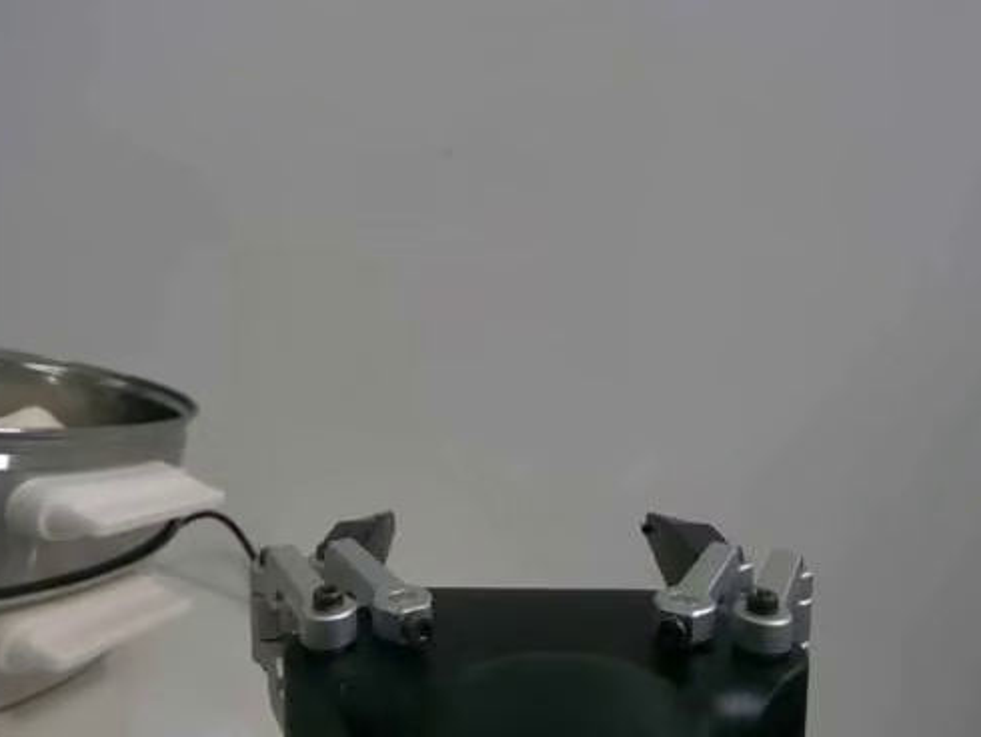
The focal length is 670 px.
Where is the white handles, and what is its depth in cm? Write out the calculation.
Pixel: (105, 501)
Endpoints: (6, 515), (213, 488)
Size in pixels = √((213 − 6)² + (515 − 488)²) = 209 px
Actual size ≈ 9.0 cm
Distance = focal length × actual size / size in pixels = 670 × 9.0 / 209 = 28.9 cm
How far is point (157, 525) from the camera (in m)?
0.358
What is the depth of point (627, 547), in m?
0.541
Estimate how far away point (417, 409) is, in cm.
60.4
